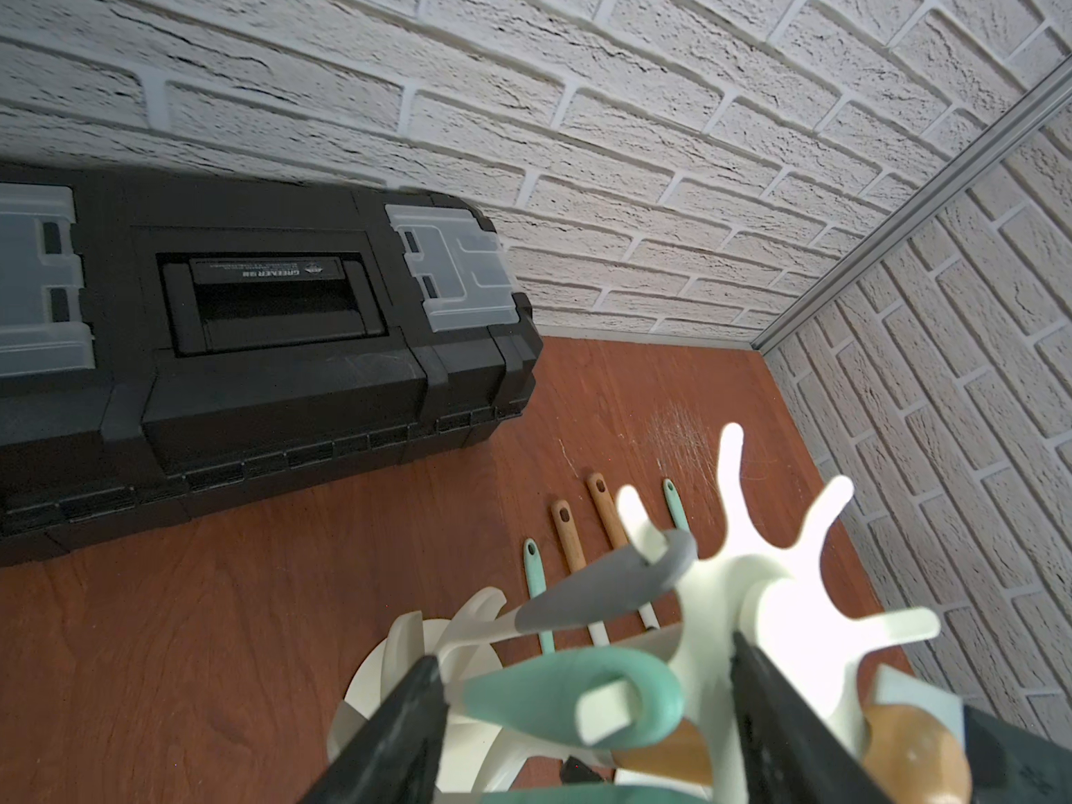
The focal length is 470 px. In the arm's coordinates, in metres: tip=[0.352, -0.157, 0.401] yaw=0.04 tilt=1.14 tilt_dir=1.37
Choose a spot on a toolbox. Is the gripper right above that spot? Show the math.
Toolbox: pixel (282, 389)
Going straight down, the gripper lands at: (379, 733)
Gap right in the image ~ -0.120 m
Gap up in the image ~ 0.172 m
Image right, in the arm's axes = (cos(yaw), sin(yaw)) = (cos(0.04), sin(0.04)) = (0.999, 0.040)
Image up, in the arm's axes = (-sin(yaw), cos(yaw)) = (-0.040, 0.999)
Move = gap right * image right + gap up * image up = -0.120 * (0.999, 0.040) + 0.172 * (-0.040, 0.999) = (-0.127, 0.167) m
Target = tip + move = (0.352, -0.157) + (-0.127, 0.167) = (0.225, 0.010) m
Distance to move = sqrt((-0.127)**2 + 0.167**2) = 0.210 m
Lined up (within 0.02 m)? 0.210 >= 0.02, so no
